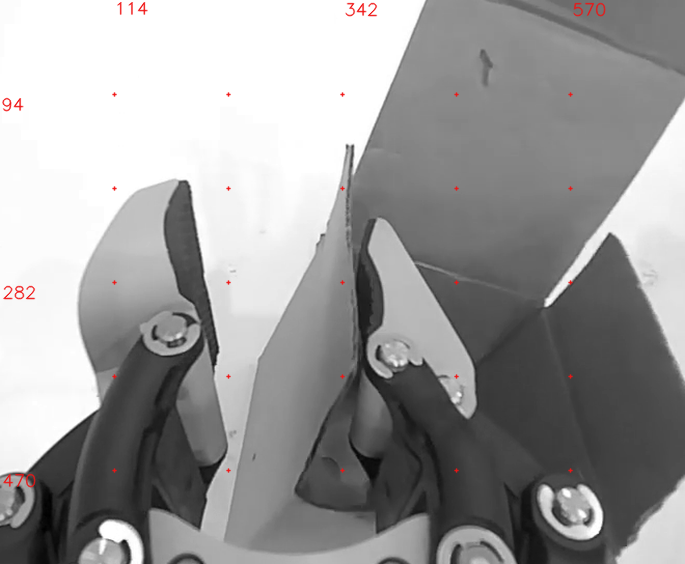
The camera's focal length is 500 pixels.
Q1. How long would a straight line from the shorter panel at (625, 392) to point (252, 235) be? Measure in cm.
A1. 15.0

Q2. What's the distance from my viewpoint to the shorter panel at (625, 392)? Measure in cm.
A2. 13.3

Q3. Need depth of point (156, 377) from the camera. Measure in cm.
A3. 7.9

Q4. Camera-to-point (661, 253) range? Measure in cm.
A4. 29.8

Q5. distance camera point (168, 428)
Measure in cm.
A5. 7.9

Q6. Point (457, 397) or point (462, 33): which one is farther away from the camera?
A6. point (462, 33)

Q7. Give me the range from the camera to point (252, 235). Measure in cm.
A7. 22.2

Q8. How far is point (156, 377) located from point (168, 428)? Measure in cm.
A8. 0.8

